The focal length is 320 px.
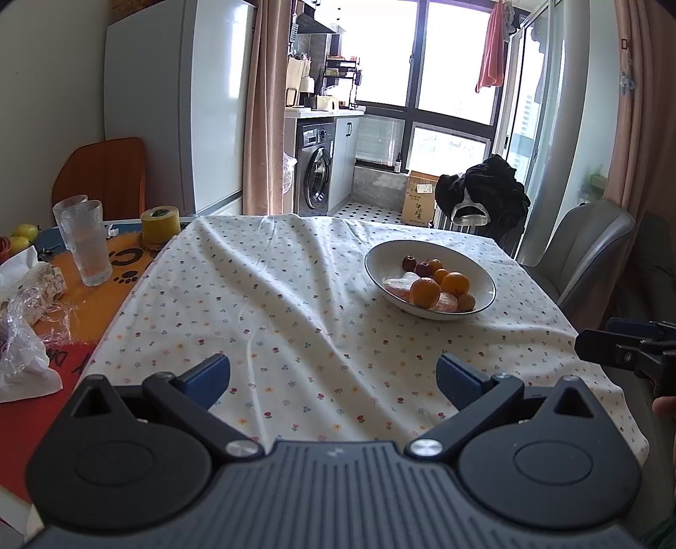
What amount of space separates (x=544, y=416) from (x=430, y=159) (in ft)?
10.11

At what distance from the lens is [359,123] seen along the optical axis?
2656 mm

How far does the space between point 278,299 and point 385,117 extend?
2795 mm

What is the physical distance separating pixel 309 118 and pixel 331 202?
88.1 centimetres

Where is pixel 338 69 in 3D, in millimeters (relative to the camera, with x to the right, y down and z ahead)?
(37, -1958, 2436)

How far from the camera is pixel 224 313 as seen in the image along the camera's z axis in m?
0.38

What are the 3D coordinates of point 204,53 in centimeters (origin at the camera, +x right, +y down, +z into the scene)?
(-43.7, -76.7, 78.3)

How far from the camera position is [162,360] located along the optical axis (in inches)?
12.03

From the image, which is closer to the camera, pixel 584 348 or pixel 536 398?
pixel 536 398

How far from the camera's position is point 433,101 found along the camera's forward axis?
2417 mm

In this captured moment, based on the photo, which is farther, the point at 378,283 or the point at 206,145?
the point at 206,145

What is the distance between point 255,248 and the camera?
542 mm

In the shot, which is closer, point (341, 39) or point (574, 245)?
point (574, 245)

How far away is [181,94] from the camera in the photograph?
0.82 meters

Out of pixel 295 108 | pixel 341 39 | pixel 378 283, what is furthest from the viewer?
pixel 341 39

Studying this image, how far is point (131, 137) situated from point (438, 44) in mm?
2583

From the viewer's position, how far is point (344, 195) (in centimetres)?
281.8

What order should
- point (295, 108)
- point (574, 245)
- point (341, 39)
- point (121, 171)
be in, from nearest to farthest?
point (121, 171) < point (574, 245) < point (295, 108) < point (341, 39)

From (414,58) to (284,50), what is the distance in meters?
1.78

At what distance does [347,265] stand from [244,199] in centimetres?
97.0

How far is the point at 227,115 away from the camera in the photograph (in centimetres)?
103.7

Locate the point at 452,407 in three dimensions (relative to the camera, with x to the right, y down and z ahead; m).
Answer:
(0.124, 0.133, 0.295)

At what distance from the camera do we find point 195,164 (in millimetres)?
965
